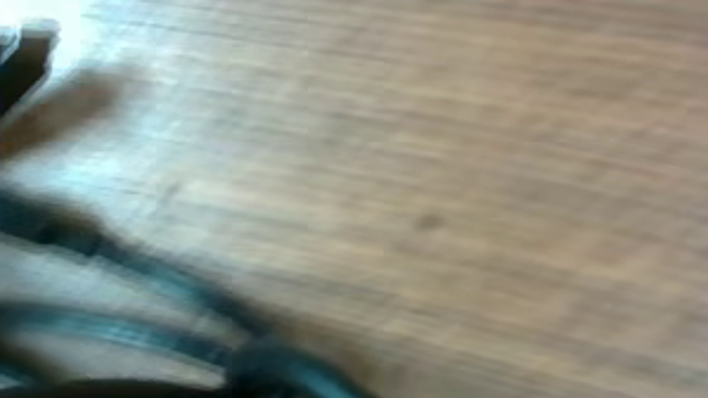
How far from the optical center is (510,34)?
0.144 metres

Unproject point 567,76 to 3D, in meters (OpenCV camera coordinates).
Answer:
(0.036, -0.021, 0.143)

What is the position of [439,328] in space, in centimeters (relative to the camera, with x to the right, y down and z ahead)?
(1.5, 2.4, 14.4)

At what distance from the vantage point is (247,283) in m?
0.148

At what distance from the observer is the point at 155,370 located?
0.150m

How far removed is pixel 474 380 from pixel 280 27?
7.5cm

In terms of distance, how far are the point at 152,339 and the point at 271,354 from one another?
27 mm

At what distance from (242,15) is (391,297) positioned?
0.200 feet

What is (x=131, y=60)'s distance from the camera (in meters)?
0.152

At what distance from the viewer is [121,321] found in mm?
151

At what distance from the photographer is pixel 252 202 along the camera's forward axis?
149 millimetres

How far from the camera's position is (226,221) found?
0.149 meters

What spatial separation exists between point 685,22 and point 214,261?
9.2cm

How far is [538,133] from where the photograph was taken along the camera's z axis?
143mm

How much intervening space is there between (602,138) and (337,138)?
0.150 ft

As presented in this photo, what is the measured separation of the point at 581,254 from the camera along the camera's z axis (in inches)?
5.56

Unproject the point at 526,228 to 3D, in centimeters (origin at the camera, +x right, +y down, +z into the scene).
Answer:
(3.0, 0.6, 14.3)
